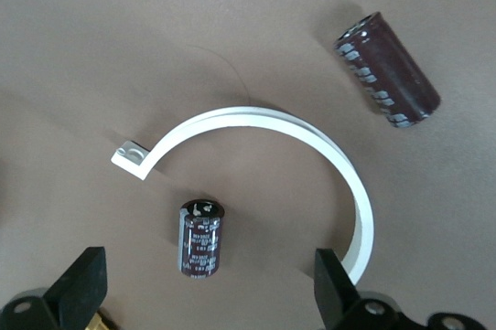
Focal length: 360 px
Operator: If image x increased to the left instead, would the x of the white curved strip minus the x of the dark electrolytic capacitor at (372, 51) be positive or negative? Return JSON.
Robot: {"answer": "positive"}
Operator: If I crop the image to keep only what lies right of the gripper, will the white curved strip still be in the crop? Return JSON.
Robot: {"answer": "no"}
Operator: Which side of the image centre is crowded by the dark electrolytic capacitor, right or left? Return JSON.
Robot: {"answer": "right"}
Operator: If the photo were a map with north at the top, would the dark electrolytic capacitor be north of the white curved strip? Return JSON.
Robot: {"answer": "yes"}
